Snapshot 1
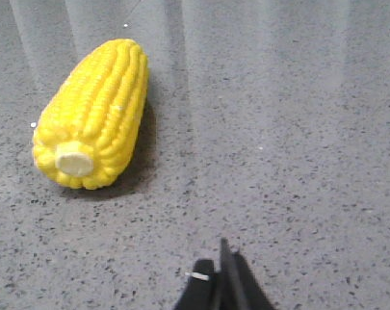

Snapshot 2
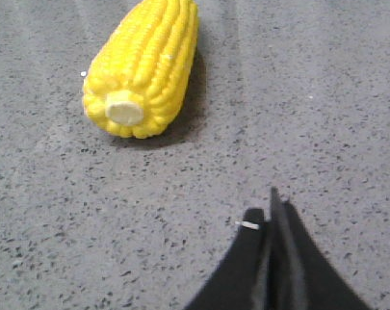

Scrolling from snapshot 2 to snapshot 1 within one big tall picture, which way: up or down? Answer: up
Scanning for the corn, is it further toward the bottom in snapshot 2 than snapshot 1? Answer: no
